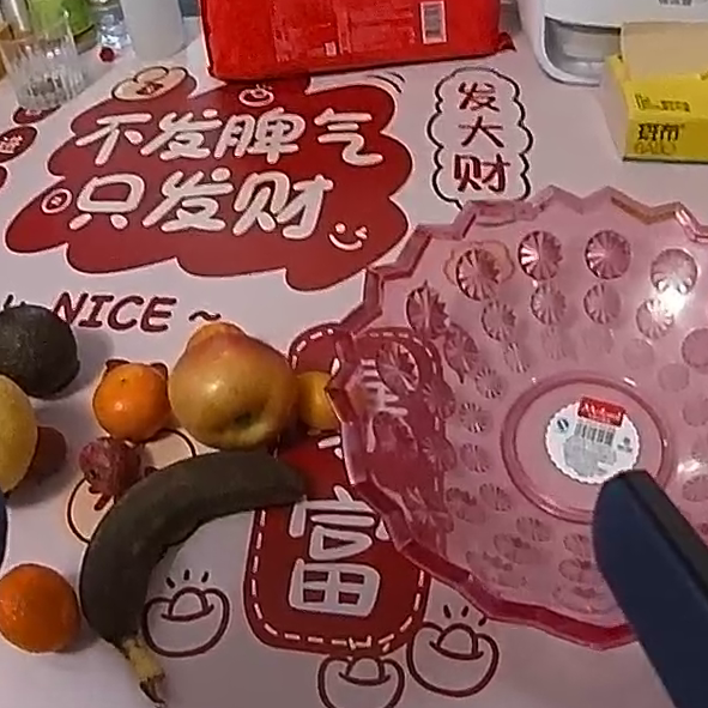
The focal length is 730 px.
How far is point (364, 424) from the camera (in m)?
0.33
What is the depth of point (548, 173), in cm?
54.5
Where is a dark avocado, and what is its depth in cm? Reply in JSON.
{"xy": [28, 346], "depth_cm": 41.5}
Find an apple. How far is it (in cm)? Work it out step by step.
Position in the image: (234, 389)
Opposite edges: (169, 390), (297, 390)
Apparent span = 297 − 169 = 128 px
True span ≈ 6.6 cm
Depth = focal length × true span ÷ apparent span = 730 × 6.6 ÷ 128 = 37.6 cm
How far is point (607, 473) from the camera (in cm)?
35.2
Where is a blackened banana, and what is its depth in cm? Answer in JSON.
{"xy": [207, 486], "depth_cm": 35.7}
